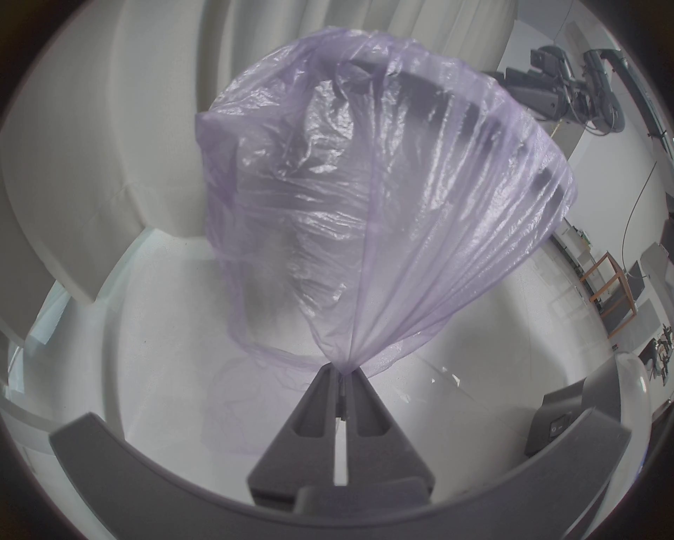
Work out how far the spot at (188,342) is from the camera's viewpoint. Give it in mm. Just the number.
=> 166
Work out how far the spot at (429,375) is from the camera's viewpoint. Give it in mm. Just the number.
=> 218
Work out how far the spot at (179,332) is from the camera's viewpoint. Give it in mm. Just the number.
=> 169
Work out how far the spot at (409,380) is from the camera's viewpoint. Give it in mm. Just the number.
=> 208
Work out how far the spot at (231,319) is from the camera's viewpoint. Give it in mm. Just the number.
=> 199
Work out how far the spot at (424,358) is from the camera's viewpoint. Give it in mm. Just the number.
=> 234
